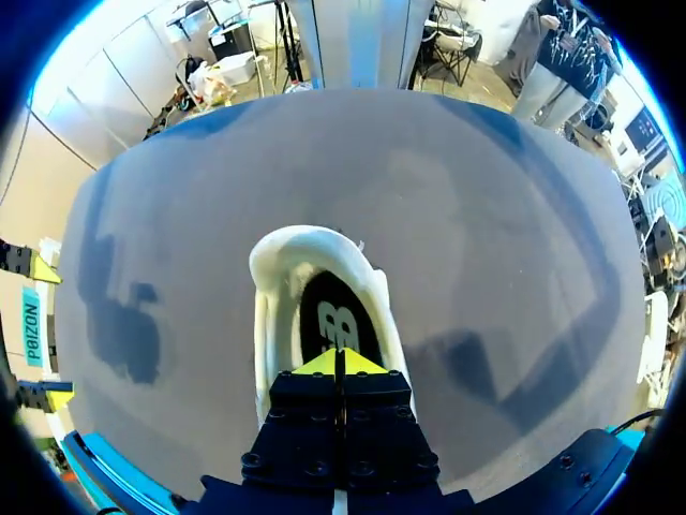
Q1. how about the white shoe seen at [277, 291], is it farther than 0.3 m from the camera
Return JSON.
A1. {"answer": false}

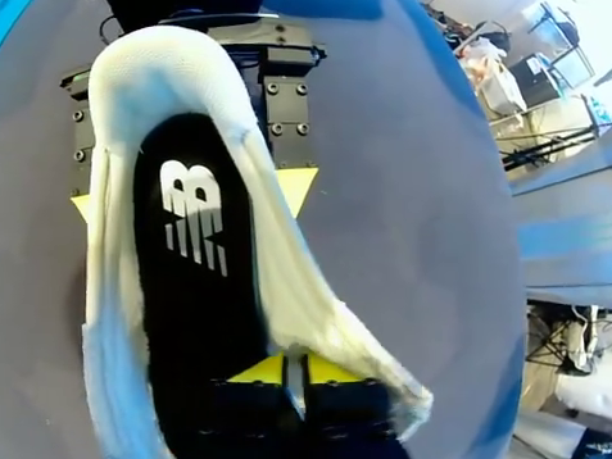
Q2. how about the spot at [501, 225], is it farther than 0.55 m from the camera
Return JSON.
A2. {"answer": false}

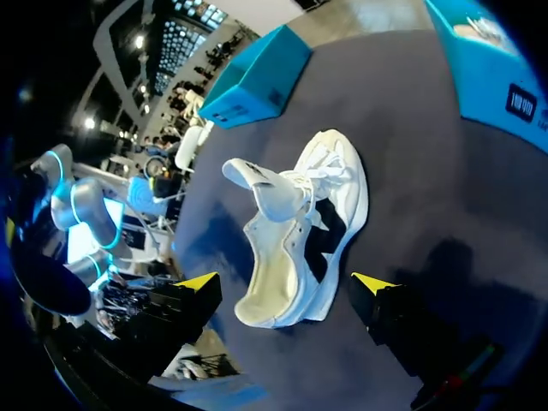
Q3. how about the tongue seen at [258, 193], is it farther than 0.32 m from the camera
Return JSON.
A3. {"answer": false}

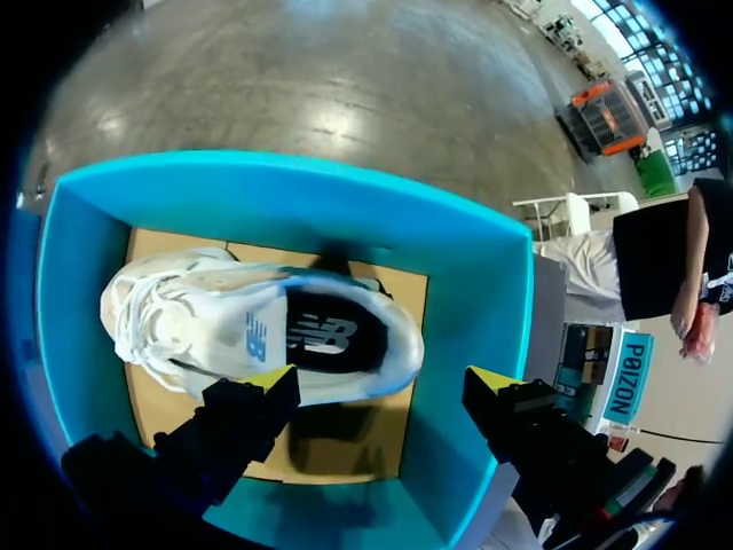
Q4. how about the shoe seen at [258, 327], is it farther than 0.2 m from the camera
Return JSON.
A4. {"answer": false}

